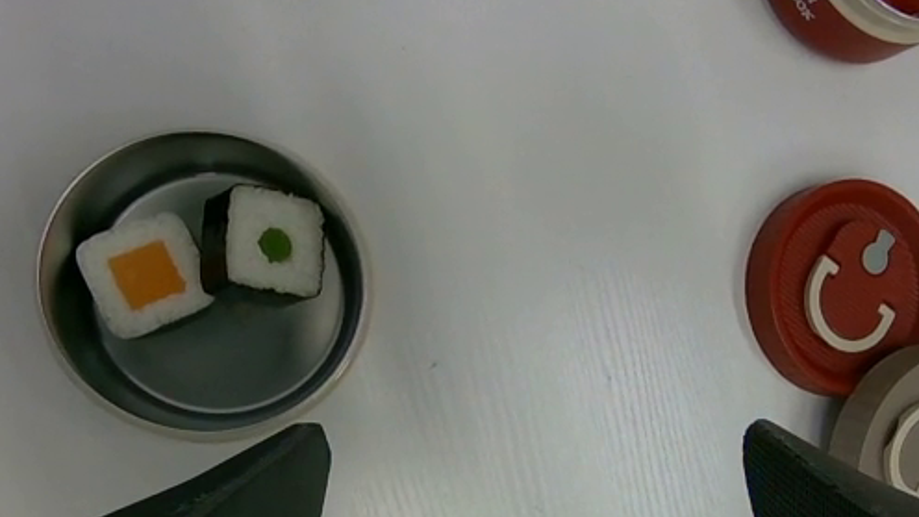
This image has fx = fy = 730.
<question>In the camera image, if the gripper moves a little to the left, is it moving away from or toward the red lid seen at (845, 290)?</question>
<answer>away from</answer>
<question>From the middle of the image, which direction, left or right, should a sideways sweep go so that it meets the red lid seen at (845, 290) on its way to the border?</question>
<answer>right</answer>
